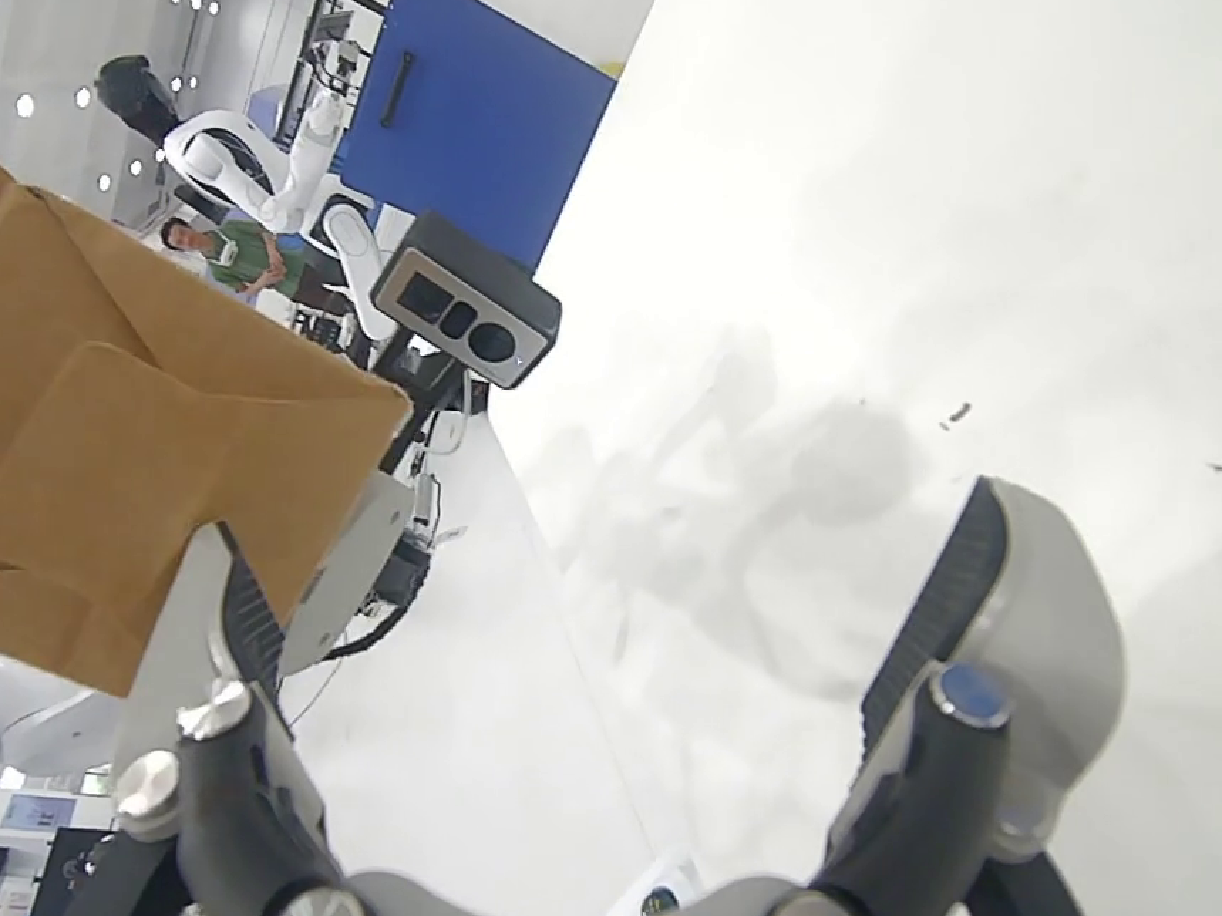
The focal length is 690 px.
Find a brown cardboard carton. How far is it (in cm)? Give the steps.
Location: (88, 401)
Edge pixels: (9, 654), (212, 285)
Span in pixels = √((212 − 9)² + (654 − 285)²) = 421 px
Physical span ≈ 8.0 cm
Depth = focal length × physical span ÷ span in pixels = 690 × 8.0 ÷ 421 = 13.1 cm
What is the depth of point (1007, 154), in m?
0.252
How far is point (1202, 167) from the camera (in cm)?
19.4
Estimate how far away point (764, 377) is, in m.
0.334
